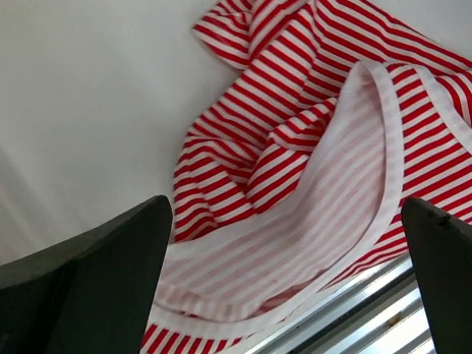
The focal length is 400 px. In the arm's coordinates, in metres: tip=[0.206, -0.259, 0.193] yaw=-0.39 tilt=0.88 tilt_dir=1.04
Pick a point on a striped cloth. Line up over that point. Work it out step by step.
Striped cloth: at (348, 116)
Going straight down, the gripper lands at: (258, 184)
Offset right in the image ≈ 0.061 m
Offset up in the image ≈ 0.050 m
Image right, in the arm's axes = (cos(yaw), sin(yaw)) = (cos(-0.39), sin(-0.39)) = (0.925, -0.380)
Image up, in the arm's axes = (-sin(yaw), cos(yaw)) = (0.380, 0.925)
Move = offset right · image right + offset up · image up = 0.061 · (0.925, -0.380) + 0.050 · (0.380, 0.925) = (0.075, 0.023) m
New position = tip + move = (0.206, -0.259) + (0.075, 0.023) = (0.281, -0.236) m
Distance to move = √(0.075² + 0.023²) = 0.078 m
Lined up to begin with (within 0.02 m)? 0.078 ≥ 0.02, so no
